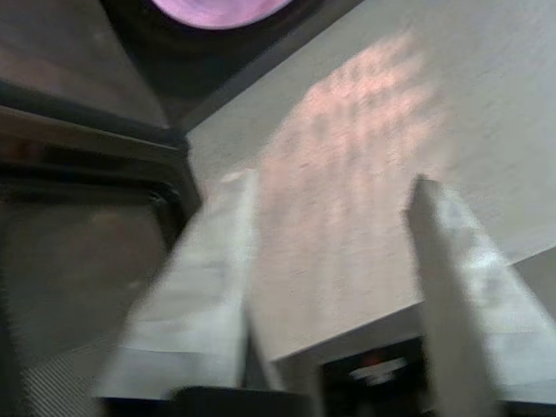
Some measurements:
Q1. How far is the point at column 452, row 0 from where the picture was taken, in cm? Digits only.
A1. 34.5

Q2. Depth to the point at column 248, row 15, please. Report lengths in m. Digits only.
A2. 0.362

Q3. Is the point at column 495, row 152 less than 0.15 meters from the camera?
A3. no

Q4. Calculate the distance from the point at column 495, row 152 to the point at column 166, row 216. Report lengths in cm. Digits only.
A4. 28.9

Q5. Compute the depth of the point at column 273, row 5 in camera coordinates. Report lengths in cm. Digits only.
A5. 35.3

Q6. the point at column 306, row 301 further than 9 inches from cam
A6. yes

